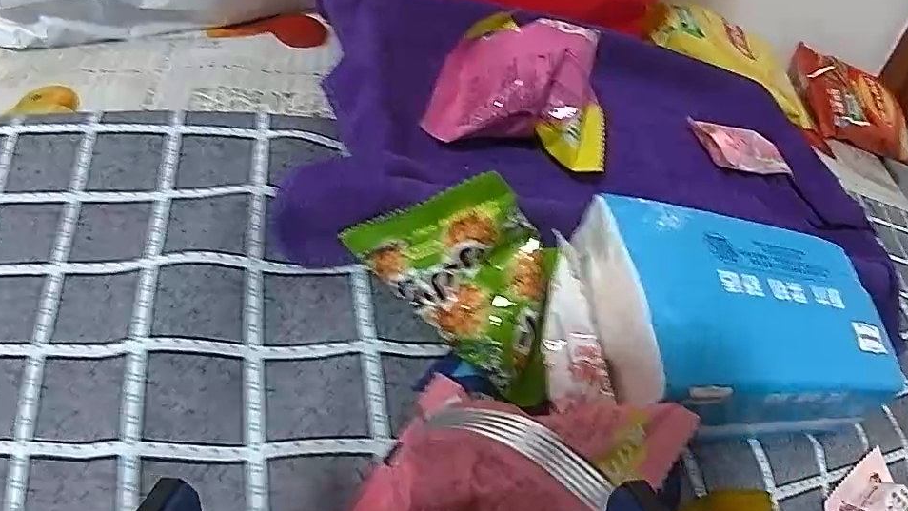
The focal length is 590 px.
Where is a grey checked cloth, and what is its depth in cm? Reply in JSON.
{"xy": [33, 336], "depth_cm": 18.9}
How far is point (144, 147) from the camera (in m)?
0.24
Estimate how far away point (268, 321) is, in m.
0.21
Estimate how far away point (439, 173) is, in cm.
25.7
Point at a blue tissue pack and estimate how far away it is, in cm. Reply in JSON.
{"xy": [747, 307], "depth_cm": 18.8}
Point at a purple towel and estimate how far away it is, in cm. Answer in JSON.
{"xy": [652, 146], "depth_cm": 33.6}
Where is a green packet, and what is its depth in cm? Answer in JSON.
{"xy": [462, 279], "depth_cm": 20.2}
